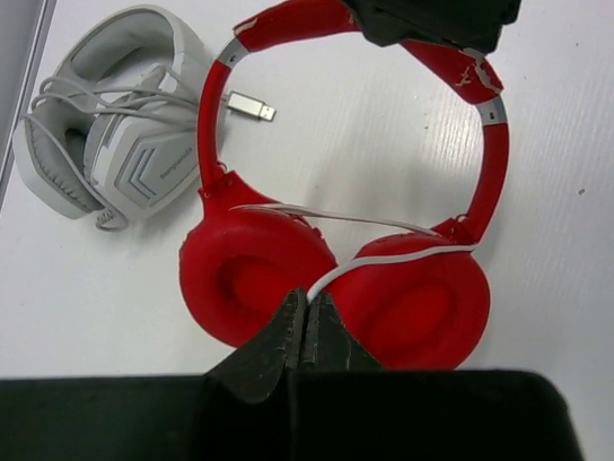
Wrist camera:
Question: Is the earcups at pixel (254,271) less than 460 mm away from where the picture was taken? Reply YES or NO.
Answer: YES

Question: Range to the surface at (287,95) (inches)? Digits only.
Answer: 16.6

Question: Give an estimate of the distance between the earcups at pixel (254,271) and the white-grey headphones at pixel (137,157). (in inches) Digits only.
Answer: 7.5

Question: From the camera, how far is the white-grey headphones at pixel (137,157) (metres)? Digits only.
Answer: 0.371

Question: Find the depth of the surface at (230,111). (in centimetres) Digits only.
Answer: 44.0

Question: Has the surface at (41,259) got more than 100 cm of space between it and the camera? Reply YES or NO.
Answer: NO

